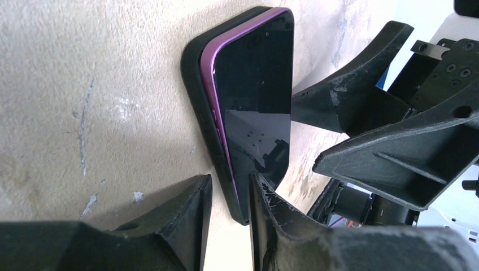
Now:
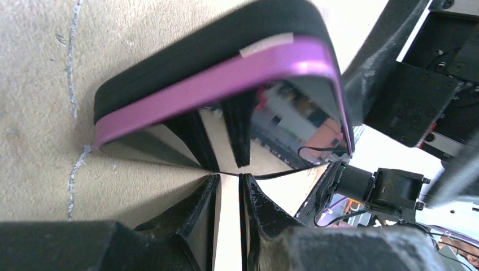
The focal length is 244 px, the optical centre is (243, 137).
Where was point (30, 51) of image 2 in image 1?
[52, 128]
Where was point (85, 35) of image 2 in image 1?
[95, 109]
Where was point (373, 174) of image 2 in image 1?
[370, 196]
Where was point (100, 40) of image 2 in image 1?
[107, 110]
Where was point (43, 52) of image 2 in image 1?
[61, 127]
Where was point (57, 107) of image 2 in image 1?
[70, 168]
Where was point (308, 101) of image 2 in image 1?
moved
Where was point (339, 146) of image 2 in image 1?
moved
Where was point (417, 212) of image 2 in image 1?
hidden
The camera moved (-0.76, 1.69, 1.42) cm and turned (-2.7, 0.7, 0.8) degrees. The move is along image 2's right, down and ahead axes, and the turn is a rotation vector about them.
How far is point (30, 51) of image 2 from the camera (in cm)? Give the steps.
Match in image 1: (52, 128)
Lens distortion: small
Without the rotation = (52, 128) rotated by (2.7, -0.7, -0.8) degrees = (46, 119)
Shift in y = 119 − 51 = 68 px
Pixels from centre = 119 − 137 = -18 px
Depth = (focal length × move down − pixels from centre × move ahead) / shift = (244 × 1.69 − (-18) × 1.42) / 68 = (412.36 − (-25.56)) / 68 = 437.92 / 68 = 6.4 cm
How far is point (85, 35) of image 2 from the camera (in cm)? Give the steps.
Match in image 1: (95, 109)
Lens distortion: small
Without the rotation = (95, 109) rotated by (2.7, -0.7, -0.8) degrees = (89, 99)
Shift in y = 99 − 35 = 64 px
Pixels from centre = 99 − 137 = -38 px
Depth = (focal length × move down − pixels from centre × move ahead) / shift = (244 × 1.69 − (-38) × 1.42) / 64 = (412.36 − (-53.96)) / 64 = 466.32 / 64 = 7.3 cm
